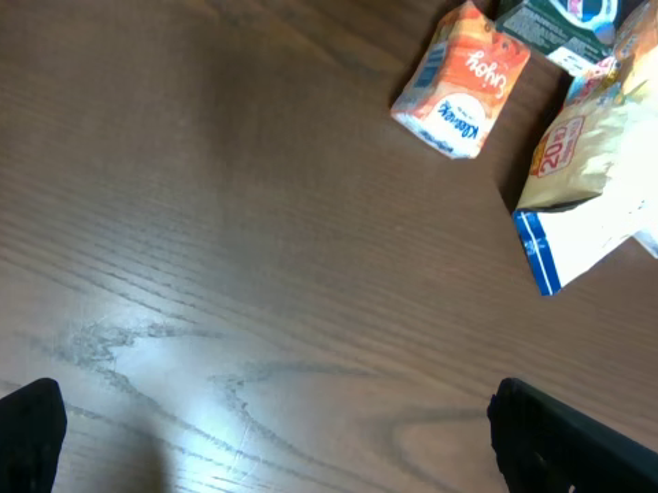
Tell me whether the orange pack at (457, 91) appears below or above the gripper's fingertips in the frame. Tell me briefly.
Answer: The orange pack at (457, 91) appears above the gripper's fingertips in the frame.
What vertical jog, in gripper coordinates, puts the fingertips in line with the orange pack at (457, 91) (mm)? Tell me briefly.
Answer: It's 42 millimetres up.
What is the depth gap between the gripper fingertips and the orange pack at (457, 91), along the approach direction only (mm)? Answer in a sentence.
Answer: Ignoring sideways offset, the orange pack at (457, 91) is ahead of the fingertips along the gripper's pointing direction by 188 millimetres.
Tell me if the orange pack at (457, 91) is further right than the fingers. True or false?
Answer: True.
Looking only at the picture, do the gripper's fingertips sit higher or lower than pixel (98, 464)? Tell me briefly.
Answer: The gripper's fingertips are higher in the picture.
